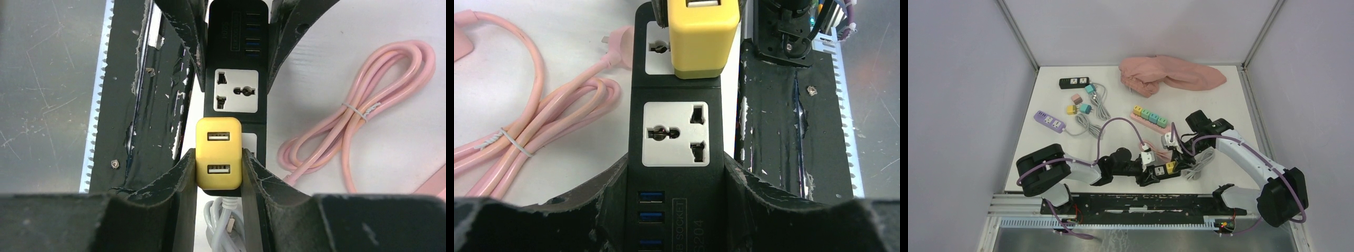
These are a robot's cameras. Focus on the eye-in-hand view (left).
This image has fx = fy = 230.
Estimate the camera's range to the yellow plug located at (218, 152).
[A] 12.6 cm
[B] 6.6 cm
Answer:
[A] 12.6 cm
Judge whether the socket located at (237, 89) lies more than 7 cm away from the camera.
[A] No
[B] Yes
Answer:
[B] Yes
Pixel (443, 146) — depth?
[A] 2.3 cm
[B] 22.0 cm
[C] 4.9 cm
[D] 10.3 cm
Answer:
[B] 22.0 cm
